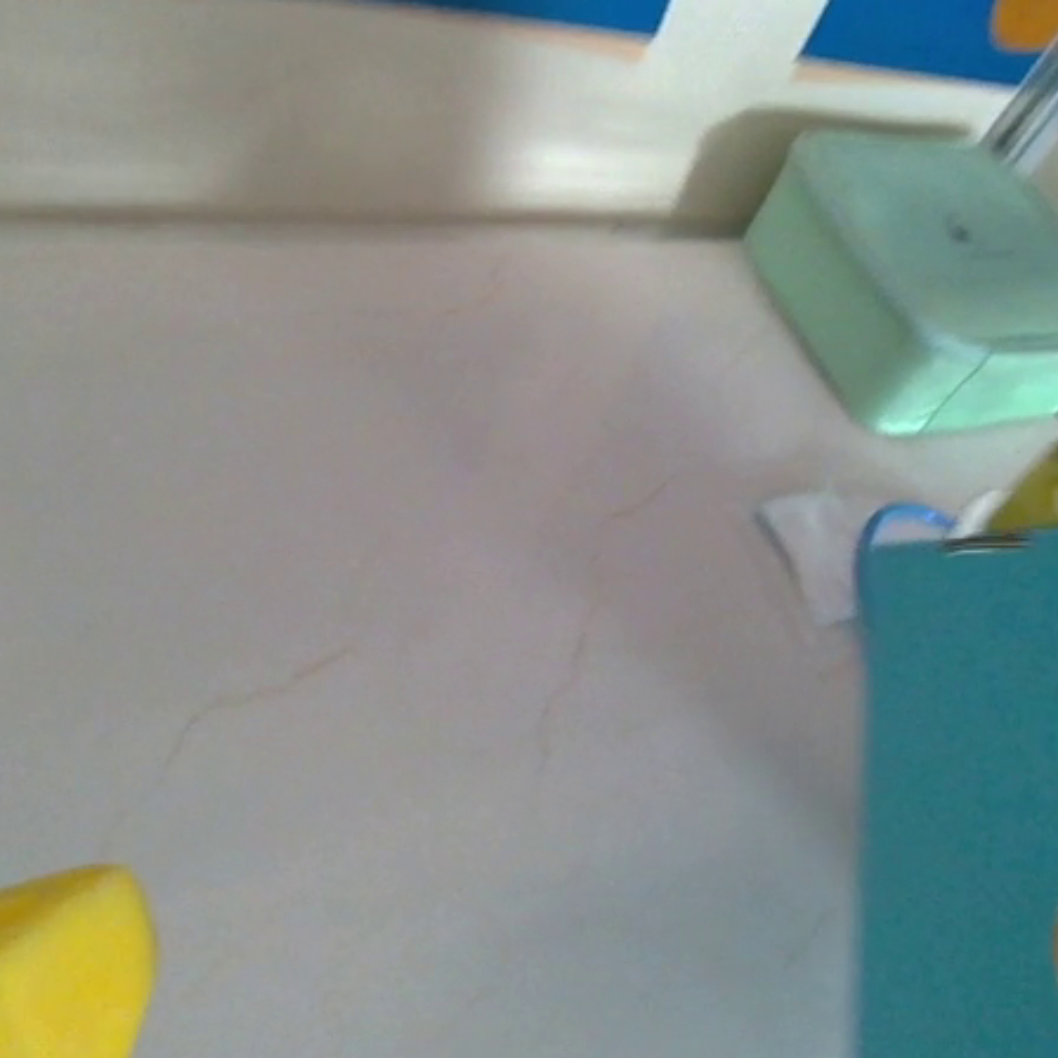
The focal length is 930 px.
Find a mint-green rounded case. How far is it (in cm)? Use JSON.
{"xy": [936, 279], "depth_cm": 64.2}
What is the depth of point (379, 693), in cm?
43.3
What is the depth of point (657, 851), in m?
0.438
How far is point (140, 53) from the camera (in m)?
0.481
